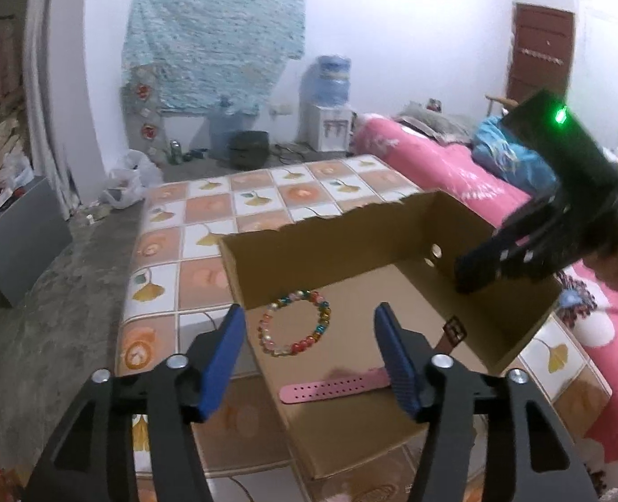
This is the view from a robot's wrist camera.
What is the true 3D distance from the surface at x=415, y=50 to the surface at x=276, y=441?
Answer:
102.5 inches
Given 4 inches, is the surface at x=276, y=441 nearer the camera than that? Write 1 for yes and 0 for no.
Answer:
0
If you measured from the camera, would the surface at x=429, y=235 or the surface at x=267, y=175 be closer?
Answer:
The surface at x=429, y=235
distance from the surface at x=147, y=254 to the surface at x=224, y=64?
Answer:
71.6 inches
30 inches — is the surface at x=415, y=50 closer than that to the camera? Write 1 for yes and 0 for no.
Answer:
0
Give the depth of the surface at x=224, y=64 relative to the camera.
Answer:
61.8 inches
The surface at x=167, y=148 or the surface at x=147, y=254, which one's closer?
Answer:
The surface at x=147, y=254
